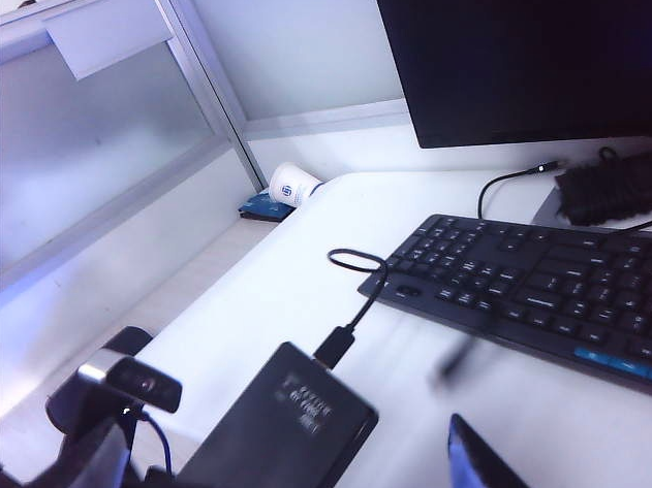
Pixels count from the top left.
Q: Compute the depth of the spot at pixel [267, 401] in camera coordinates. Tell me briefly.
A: Around 28.0 cm.
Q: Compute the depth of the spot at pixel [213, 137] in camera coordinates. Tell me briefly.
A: Around 88.4 cm.
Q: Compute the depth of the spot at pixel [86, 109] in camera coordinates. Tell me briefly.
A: Around 72.5 cm.
